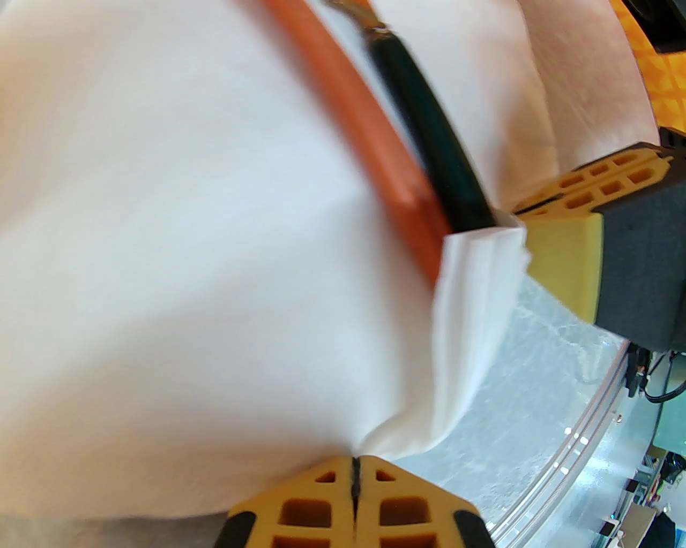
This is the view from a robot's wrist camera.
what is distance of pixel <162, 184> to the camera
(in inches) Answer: 2.4 in
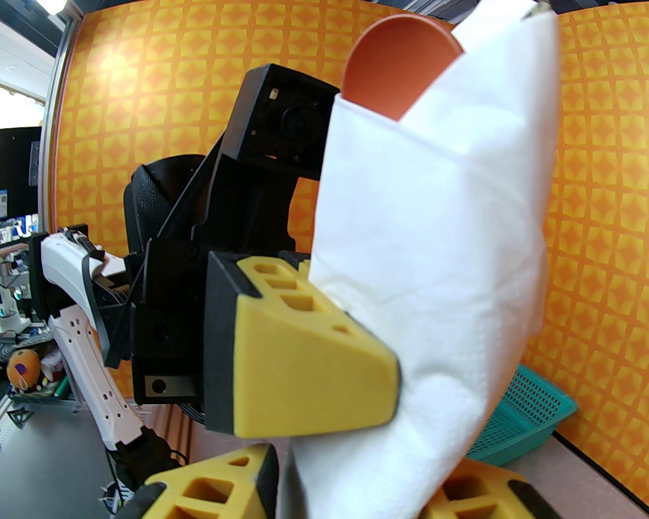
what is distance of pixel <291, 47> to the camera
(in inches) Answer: 22.5 in
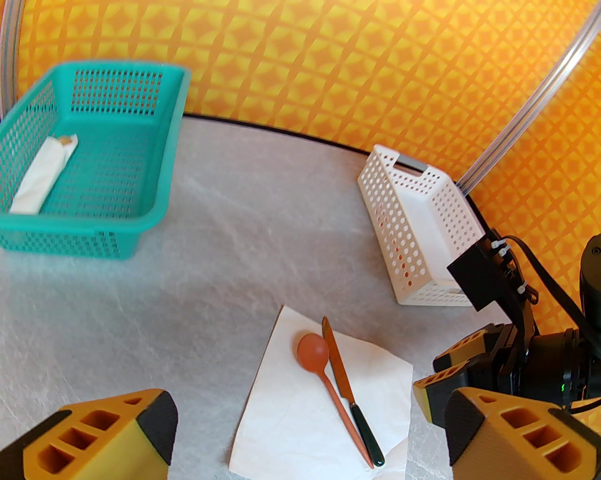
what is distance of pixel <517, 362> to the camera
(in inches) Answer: 6.4 in
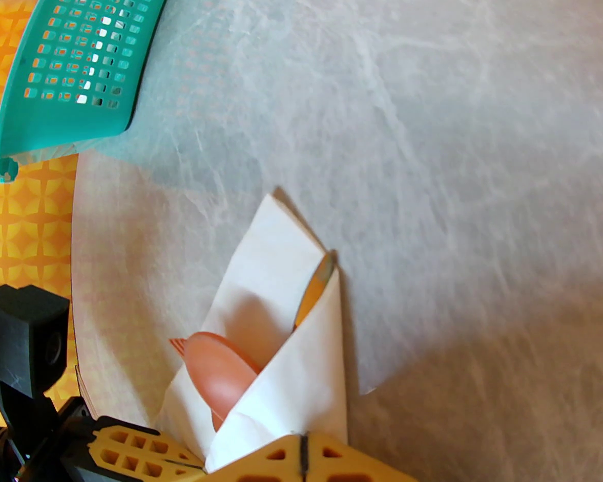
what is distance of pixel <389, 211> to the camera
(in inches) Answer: 3.1 in
